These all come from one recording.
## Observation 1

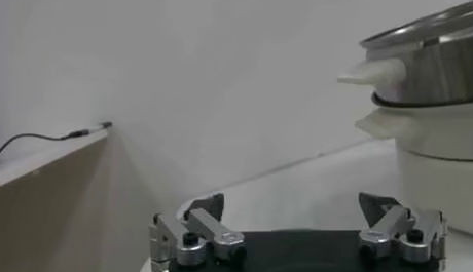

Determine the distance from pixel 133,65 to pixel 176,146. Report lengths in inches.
8 inches

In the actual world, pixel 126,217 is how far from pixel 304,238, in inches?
29 inches

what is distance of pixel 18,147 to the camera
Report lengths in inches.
32 inches

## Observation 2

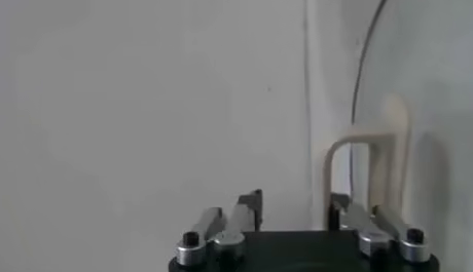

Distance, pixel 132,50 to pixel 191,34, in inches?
4 inches

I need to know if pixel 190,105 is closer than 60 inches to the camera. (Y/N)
Y

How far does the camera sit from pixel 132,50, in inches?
23 inches

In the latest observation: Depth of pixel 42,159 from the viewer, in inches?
25 inches

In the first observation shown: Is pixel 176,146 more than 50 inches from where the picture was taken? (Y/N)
N

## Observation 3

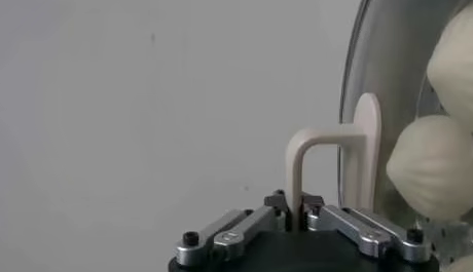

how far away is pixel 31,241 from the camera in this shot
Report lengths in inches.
23 inches

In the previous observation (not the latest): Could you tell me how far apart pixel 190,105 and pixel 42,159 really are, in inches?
11 inches

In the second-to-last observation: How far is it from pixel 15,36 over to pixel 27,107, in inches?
5 inches

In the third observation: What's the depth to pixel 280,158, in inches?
20 inches

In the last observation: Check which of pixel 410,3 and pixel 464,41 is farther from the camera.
Pixel 410,3

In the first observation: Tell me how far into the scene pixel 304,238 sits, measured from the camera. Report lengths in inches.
7 inches

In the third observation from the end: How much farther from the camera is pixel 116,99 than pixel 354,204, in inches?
11 inches

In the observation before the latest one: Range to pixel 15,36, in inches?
23 inches

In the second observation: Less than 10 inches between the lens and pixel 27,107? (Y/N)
N

